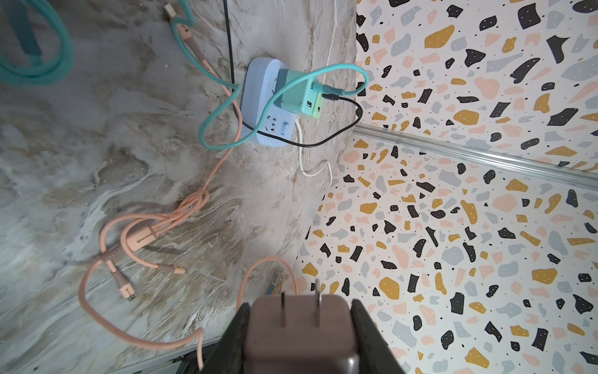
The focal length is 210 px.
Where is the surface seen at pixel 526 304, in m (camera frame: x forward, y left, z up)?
(0.589, -0.650, -0.289)

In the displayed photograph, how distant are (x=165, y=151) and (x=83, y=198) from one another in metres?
0.067

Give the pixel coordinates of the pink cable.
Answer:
(143, 239)

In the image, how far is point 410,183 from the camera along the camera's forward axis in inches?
29.66

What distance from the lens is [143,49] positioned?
6.18 inches

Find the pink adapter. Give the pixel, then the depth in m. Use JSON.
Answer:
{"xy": [297, 336], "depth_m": 0.073}

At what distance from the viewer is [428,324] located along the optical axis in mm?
617

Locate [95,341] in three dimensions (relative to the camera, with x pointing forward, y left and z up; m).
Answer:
(0.193, 0.185, -0.127)

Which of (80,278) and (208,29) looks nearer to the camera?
(80,278)

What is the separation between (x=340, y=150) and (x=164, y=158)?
1.993 ft

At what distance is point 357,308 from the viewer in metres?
0.085

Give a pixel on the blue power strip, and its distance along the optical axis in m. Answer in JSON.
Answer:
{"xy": [268, 129], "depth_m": 0.274}

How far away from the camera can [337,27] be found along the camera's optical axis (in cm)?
41.8

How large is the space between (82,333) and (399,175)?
32.97 inches

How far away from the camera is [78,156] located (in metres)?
0.144

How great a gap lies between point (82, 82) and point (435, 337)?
848 mm

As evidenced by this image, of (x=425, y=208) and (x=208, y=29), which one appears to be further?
(x=425, y=208)

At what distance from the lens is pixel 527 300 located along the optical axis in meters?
0.591

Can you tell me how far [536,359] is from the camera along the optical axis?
551 mm

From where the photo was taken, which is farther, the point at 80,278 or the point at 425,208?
the point at 425,208
